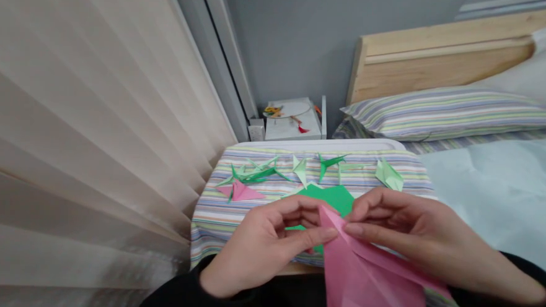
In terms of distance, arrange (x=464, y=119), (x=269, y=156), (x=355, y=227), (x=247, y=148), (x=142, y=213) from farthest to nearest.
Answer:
(x=464, y=119)
(x=247, y=148)
(x=269, y=156)
(x=142, y=213)
(x=355, y=227)

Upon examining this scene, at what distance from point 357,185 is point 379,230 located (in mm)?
295

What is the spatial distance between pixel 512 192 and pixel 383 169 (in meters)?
0.307

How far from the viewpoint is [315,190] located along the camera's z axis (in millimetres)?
424

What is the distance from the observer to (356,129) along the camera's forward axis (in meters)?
1.079

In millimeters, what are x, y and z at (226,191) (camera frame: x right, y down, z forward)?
(-111, 121, 448)

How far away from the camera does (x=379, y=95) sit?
1.136 m

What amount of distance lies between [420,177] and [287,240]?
0.413 meters

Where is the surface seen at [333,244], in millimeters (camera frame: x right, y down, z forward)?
(55, 109, 160)

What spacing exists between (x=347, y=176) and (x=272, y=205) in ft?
1.094

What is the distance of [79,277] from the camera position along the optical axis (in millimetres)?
218

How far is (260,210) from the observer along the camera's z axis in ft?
0.549

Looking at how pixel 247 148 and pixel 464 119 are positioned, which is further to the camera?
pixel 464 119

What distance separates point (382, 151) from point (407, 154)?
5.7 centimetres

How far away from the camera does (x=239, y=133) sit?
37.31 inches

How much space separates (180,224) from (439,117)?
1001 millimetres

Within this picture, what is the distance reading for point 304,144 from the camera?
0.601 meters

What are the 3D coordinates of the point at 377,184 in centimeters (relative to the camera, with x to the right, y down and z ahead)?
(23.2, 9.1, 42.6)

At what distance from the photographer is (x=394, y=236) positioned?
0.143 m

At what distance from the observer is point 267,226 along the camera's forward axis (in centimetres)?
15.9

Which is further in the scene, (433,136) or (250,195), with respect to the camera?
(433,136)

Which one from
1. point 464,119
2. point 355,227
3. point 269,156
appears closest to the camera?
point 355,227

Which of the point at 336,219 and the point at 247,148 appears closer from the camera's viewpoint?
the point at 336,219
